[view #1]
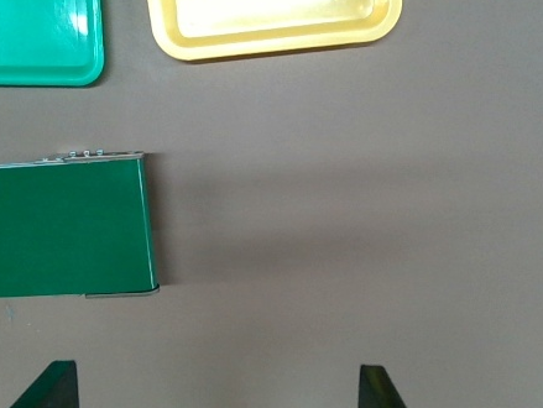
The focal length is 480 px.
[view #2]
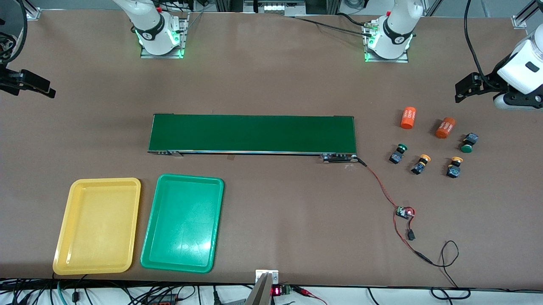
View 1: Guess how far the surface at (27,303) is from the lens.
around 0.608 meters
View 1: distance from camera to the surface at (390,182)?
around 0.576 meters
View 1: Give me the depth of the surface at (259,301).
around 0.611 meters
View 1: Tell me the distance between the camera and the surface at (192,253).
around 0.594 meters
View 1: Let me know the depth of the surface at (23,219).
around 0.508 meters
